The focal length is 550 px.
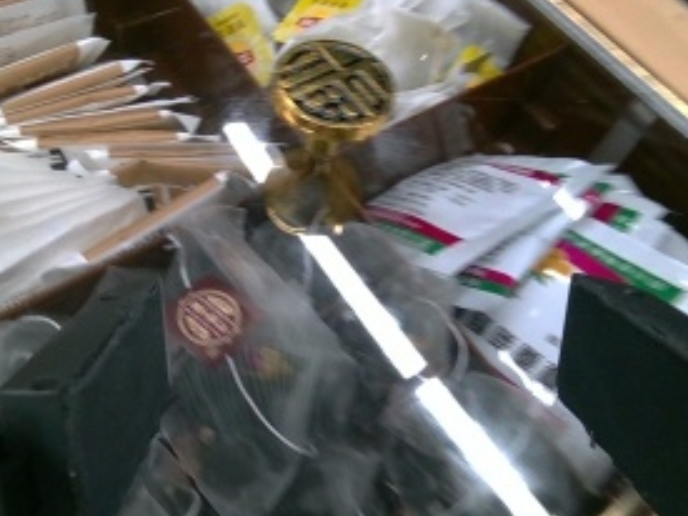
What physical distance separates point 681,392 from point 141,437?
74 mm

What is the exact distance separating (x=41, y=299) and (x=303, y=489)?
0.080 meters

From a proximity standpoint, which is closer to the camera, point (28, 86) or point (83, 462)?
point (83, 462)

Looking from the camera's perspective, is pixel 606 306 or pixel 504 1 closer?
pixel 606 306

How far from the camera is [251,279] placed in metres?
0.141

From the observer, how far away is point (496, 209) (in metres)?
0.185

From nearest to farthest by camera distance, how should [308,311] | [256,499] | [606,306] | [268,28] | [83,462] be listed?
[83,462], [606,306], [256,499], [308,311], [268,28]

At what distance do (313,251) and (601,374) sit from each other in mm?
83

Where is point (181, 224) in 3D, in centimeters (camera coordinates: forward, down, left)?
(14.9, -0.9, 4.5)

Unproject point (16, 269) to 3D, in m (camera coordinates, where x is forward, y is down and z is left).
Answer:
(0.135, 0.003, 0.084)

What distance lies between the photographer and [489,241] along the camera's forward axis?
16.8cm

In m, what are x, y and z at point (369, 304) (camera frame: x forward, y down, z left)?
(0.146, 0.012, -0.006)

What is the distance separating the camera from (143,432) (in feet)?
0.264

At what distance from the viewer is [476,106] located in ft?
0.702

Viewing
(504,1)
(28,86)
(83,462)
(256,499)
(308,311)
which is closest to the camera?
(83,462)

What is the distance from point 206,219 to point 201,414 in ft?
0.177

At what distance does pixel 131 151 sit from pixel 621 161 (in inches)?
7.41

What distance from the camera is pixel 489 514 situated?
0.434ft

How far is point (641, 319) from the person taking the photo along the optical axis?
0.258ft

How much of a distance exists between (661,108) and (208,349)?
0.185 meters

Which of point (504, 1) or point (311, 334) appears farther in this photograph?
point (504, 1)

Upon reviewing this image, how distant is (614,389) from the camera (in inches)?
3.26

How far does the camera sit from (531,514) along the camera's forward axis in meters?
0.132
